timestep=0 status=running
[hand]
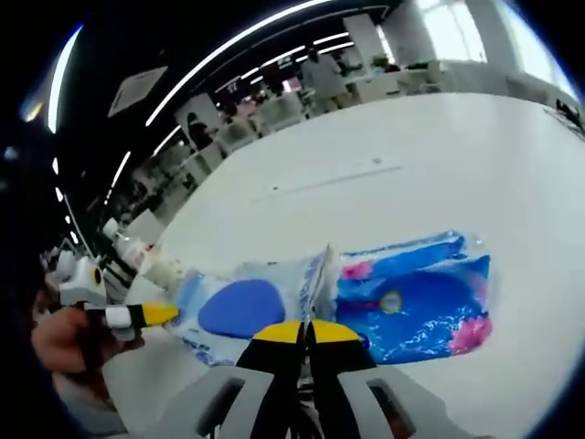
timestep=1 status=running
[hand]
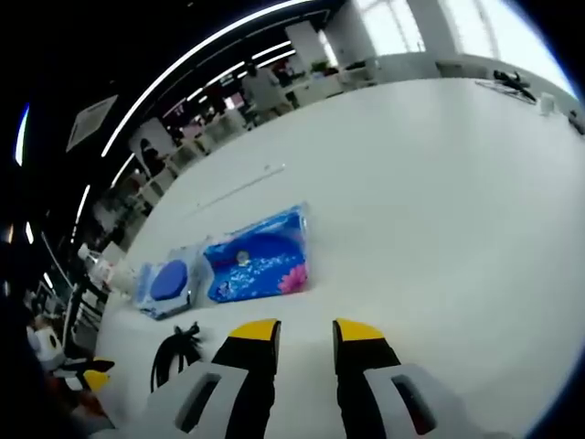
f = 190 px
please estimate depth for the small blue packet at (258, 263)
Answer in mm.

199

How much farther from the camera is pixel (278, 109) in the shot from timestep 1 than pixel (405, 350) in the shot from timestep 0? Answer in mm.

2156

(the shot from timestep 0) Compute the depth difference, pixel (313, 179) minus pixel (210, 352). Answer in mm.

205

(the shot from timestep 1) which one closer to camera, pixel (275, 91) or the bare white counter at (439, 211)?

bare white counter at (439, 211)

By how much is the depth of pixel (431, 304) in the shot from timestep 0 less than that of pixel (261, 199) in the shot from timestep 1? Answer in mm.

199

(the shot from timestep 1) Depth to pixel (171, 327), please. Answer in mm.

199

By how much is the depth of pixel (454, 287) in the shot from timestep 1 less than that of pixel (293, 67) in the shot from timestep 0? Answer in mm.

2034

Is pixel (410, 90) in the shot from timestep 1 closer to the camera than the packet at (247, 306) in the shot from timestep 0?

no

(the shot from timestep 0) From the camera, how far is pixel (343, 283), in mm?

146

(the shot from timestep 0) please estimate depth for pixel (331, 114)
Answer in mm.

701

